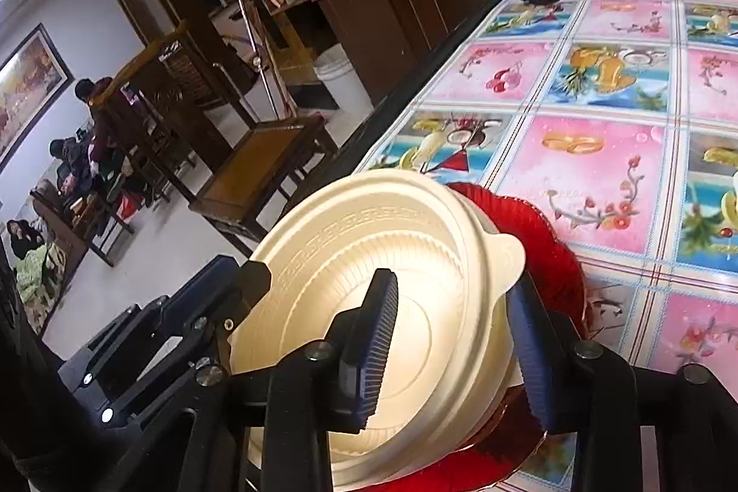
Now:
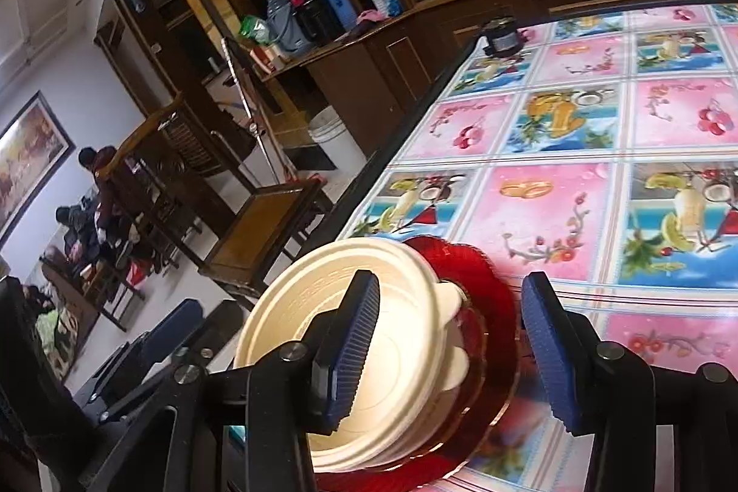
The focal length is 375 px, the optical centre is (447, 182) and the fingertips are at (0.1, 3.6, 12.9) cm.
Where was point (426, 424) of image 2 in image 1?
[470, 414]
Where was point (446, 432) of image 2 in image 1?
[489, 423]
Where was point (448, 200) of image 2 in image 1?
[481, 146]
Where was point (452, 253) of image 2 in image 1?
[500, 204]
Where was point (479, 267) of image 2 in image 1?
[532, 227]
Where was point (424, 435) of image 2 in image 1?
[468, 432]
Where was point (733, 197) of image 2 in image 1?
out of view
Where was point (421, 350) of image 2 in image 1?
[468, 324]
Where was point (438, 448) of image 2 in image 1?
[477, 444]
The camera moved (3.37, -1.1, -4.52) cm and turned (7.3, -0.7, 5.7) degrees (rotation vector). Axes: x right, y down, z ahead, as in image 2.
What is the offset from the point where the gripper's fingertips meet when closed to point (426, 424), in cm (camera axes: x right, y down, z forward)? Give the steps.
Match in image 1: (470, 414)
Lens distortion: too large to triangulate
Estimated depth ≈ 16.4 cm
Right of the camera ≈ -1.1 cm
Down from the camera ≈ 12.5 cm
Offset = (right, down, depth) - fingertips = (-1.1, 12.5, 16.4) - (0.1, 3.6, 12.9) = (-1.2, 8.9, 3.5) cm
If I closed now, would that point be between the fingertips? no
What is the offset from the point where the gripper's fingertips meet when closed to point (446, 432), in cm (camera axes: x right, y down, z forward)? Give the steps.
Match in image 1: (489, 423)
Lens distortion: too large to triangulate
Estimated depth ≈ 17.9 cm
Right of the camera ≈ -0.1 cm
Down from the camera ≈ 14.2 cm
Offset = (right, down, depth) - fingertips = (-0.1, 14.2, 17.9) - (0.1, 3.6, 12.9) = (-0.2, 10.6, 5.0) cm
If I closed now, would that point be between the fingertips? no
